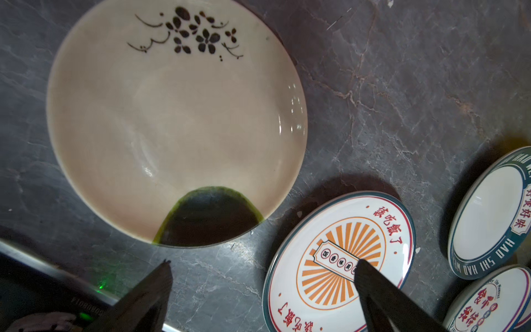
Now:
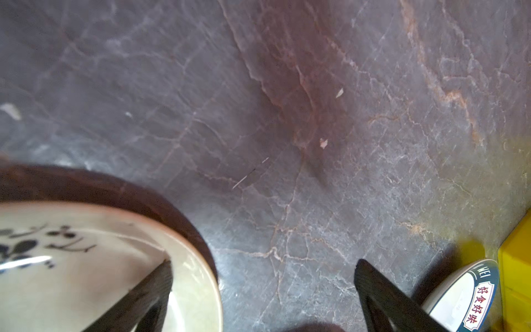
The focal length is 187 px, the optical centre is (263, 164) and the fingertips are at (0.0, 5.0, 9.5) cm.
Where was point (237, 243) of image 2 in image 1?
[326, 79]
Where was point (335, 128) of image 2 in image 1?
out of view
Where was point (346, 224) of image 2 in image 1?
[405, 85]
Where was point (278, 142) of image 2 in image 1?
out of view
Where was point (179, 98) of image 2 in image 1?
out of view
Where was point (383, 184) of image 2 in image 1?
[436, 52]
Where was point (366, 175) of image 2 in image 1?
[422, 40]
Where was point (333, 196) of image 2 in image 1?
[396, 54]
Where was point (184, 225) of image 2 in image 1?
[295, 53]
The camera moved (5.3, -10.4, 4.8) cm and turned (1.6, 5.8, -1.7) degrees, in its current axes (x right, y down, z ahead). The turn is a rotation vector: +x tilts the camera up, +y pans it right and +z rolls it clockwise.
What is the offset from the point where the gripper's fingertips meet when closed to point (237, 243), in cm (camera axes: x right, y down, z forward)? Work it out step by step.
In image 1: (326, 79)
Lens distortion: small
With the camera's turn undone = (326, 79) rotated by (-1.6, -5.8, 1.7) degrees = (307, 89)
Parallax in y = 89 − 243 = -154 px
Pixels from centre = 89 − 164 = -75 px
Depth = (focal length × move down − pixels from centre × move ahead) ÷ parallax = (187 × (-10.4) − (-75) × 4.8) ÷ (-154) = (-1944.8 − (-360)) ÷ (-154) = -1584.8 ÷ (-154) = 10.3 cm
Right of the camera ≈ -1.4 cm
Down from the camera ≈ 4.1 cm
From the fingertips = (right, down, depth) − fingertips = (-1.4, 4.1, 10.3) − (0.0, 5.0, 9.5) = (-1.4, -0.9, 0.8) cm
If I closed now, would that point be between the fingertips? maybe
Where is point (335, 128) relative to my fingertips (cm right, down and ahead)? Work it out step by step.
In image 1: out of view, so can't triangulate
Estimated depth ≈ 11.8 cm
Right of the camera = (x − centre x) × depth ÷ focal length = (335 − 263) × 11.8 ÷ 187 = 4.5 cm
Down from the camera = (y − centre y) × depth ÷ focal length = (128 − 164) × 11.8 ÷ 187 = -2.3 cm
From the fingertips = (right, down, depth) − fingertips = (4.5, -2.3, 11.8) − (0.0, 5.0, 9.5) = (4.5, -7.3, 2.3) cm
If I closed now, would that point be between the fingertips? no
